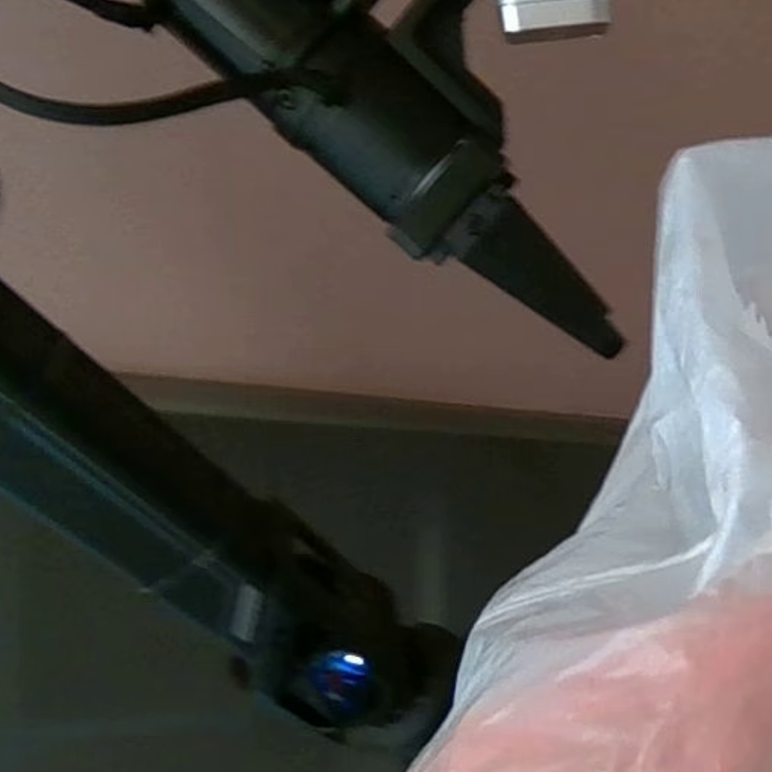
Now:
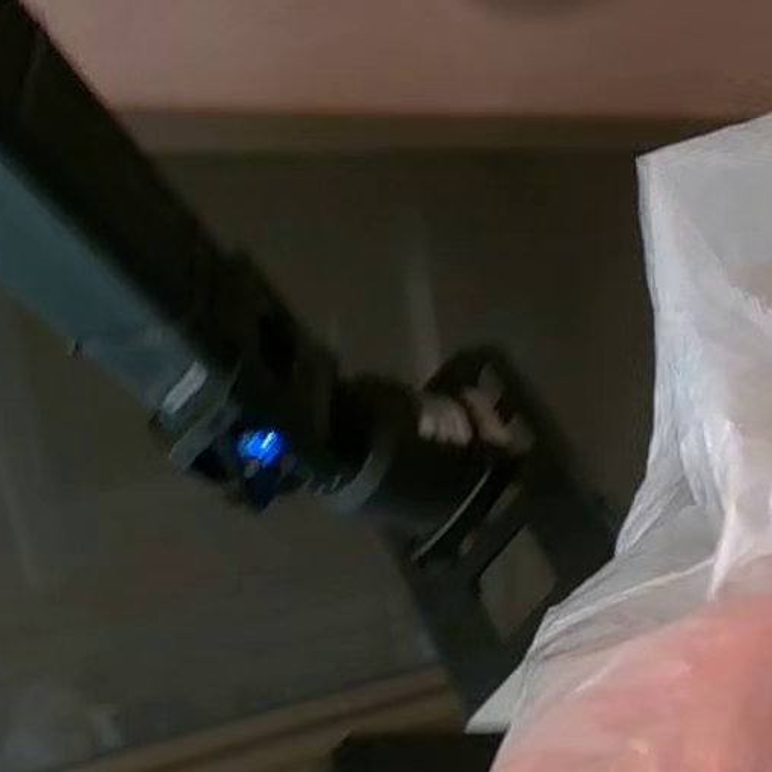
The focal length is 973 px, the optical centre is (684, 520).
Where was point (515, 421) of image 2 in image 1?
hidden
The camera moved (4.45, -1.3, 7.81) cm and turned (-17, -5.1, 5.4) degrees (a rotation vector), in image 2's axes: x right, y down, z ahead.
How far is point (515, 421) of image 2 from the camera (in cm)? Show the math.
In image 1: hidden, so can't triangulate
Depth by eye ≈ 63.7 cm
